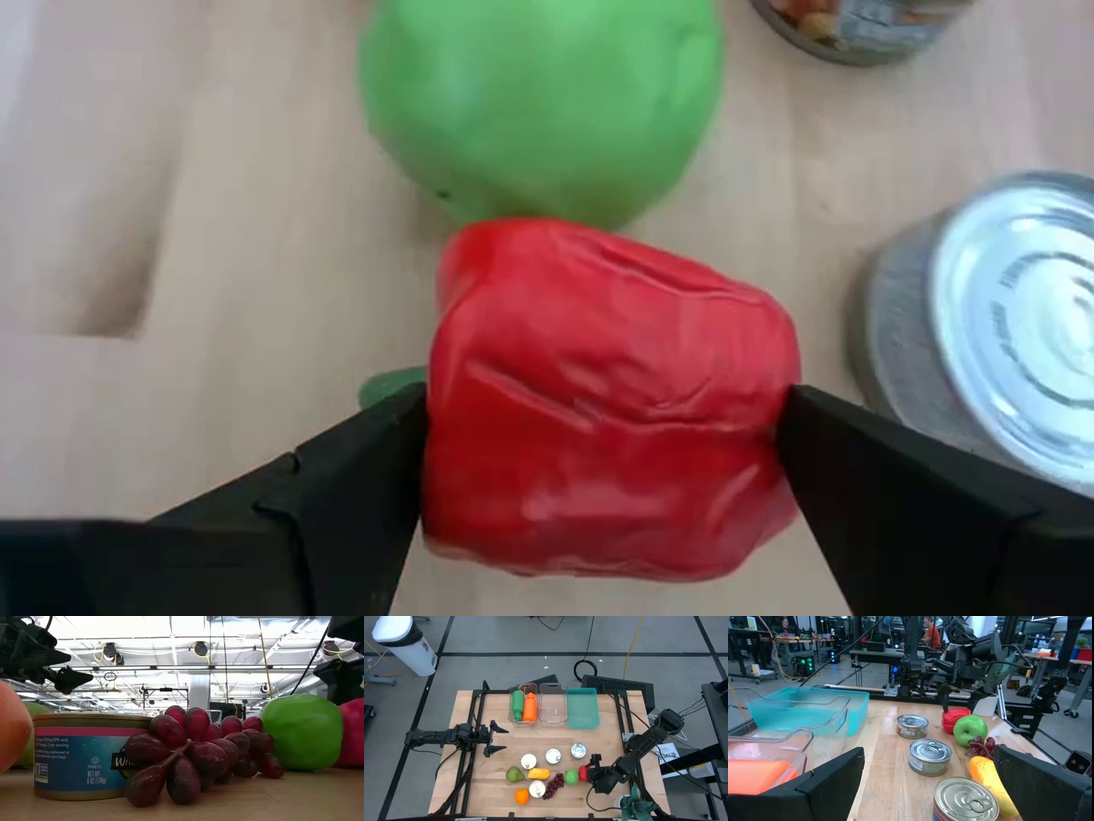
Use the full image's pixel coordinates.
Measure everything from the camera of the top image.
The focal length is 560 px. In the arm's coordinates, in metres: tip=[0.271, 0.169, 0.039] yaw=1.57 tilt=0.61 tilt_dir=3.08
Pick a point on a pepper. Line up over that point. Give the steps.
Pepper: at (609, 404)
Going straight down, the gripper lands at: (602, 407)
Error right in the picture ~ -0.002 m
Error up in the picture ~ -0.001 m
Picture right, in the arm's axes = (cos(yaw), sin(yaw)) = (cos(1.57), sin(1.57)) = (0.001, 1.000)
Picture up, in the arm's axes = (-sin(yaw), cos(yaw)) = (-1.000, 0.001)
Move = error right * picture right + error up * picture up = -0.002 * (0.001, 1.000) + (-0.001) * (-1.000, 0.001) = (0.001, -0.002) m
Target = tip + move = (0.271, 0.169) + (0.001, -0.002) = (0.272, 0.167) m
Distance to move = sqrt(0.001**2 + (-0.002)**2) = 0.002 m
Lined up to begin with (within 0.02 m)? 0.002 < 0.02, so yes
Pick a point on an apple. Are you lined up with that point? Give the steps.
Apple: at (538, 103)
Going straight down, the gripper lands at: (602, 407)
Error right in the picture ~ -0.014 m
Error up in the picture ~ 0.058 m
Picture right, in the arm's axes = (cos(yaw), sin(yaw)) = (cos(1.57), sin(1.57)) = (0.001, 1.000)
Picture up, in the arm's axes = (-sin(yaw), cos(yaw)) = (-1.000, 0.001)
Move = error right * picture right + error up * picture up = -0.014 * (0.001, 1.000) + 0.058 * (-1.000, 0.001) = (-0.058, -0.014) m
Target = tip + move = (0.271, 0.169) + (-0.058, -0.014) = (0.213, 0.155) m
Distance to move = sqrt((-0.058)**2 + (-0.014)**2) = 0.060 m
Lined up (within 0.02 m)? 0.060 >= 0.02, so no
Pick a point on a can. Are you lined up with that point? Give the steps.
Can: at (1000, 335)
Going straight down, the gripper lands at: (602, 407)
Error right in the picture ~ 0.100 m
Error up in the picture ~ 0.020 m
Picture right, in the arm's axes = (cos(yaw), sin(yaw)) = (cos(1.57), sin(1.57)) = (0.001, 1.000)
Picture up, in the arm's axes = (-sin(yaw), cos(yaw)) = (-1.000, 0.001)
Move = error right * picture right + error up * picture up = 0.100 * (0.001, 1.000) + 0.020 * (-1.000, 0.001) = (-0.020, 0.100) m
Target = tip + move = (0.271, 0.169) + (-0.020, 0.100) = (0.251, 0.269) m
Distance to move = sqrt((-0.020)**2 + 0.100**2) = 0.102 m
Lined up (within 0.02 m)? 0.102 >= 0.02, so no
